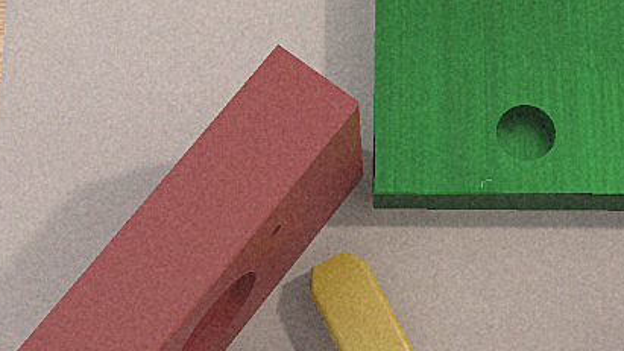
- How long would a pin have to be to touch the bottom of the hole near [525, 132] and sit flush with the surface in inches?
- about 0.4 in
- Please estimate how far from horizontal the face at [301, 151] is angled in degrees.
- about 0°
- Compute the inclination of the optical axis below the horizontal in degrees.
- about 73°
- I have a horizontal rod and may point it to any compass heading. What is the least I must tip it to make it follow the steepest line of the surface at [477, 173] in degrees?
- about 0°
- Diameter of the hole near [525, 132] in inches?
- about 0.7 in
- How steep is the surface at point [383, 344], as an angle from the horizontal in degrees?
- about 0°
